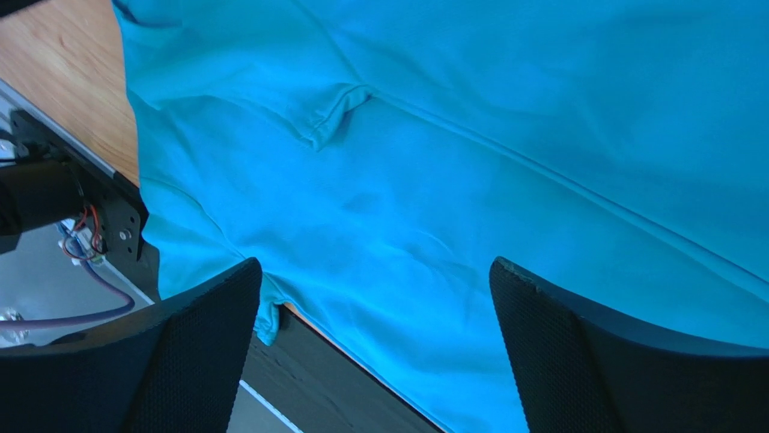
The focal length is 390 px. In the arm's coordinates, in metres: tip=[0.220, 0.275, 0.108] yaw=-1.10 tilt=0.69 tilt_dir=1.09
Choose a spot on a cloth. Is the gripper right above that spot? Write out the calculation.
Cloth: pixel (542, 108)
Going straight down, the gripper lands at: (446, 198)
Offset right in the picture: about 0.046 m
Offset up in the picture: about 0.052 m
Picture right, in the arm's axes = (cos(yaw), sin(yaw)) = (cos(-1.10), sin(-1.10)) = (0.454, -0.891)
Picture up, in the arm's axes = (-sin(yaw), cos(yaw)) = (0.891, 0.454)
Move = offset right * picture right + offset up * picture up = 0.046 * (0.454, -0.891) + 0.052 * (0.891, 0.454) = (0.067, -0.017) m
Goal = tip + move = (0.220, 0.275) + (0.067, -0.017) = (0.287, 0.258) m
Distance to move = sqrt(0.067^2 + (-0.017)^2) = 0.069 m
Lined up (within 0.02 m)? 0.069 >= 0.02, so no
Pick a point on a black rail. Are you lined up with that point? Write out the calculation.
Black rail: pixel (343, 379)
Going straight down, the gripper lands at: (446, 198)
Offset right in the picture: about -0.083 m
Offset up in the picture: about -0.168 m
Picture right, in the arm's axes = (cos(yaw), sin(yaw)) = (cos(-1.10), sin(-1.10)) = (0.454, -0.891)
Picture up, in the arm's axes = (-sin(yaw), cos(yaw)) = (0.891, 0.454)
Move = offset right * picture right + offset up * picture up = -0.083 * (0.454, -0.891) + (-0.168) * (0.891, 0.454) = (-0.187, -0.002) m
Goal = tip + move = (0.220, 0.275) + (-0.187, -0.002) = (0.033, 0.273) m
Distance to move = sqrt((-0.187)^2 + (-0.002)^2) = 0.187 m
Lined up (within 0.02 m)? 0.187 >= 0.02, so no
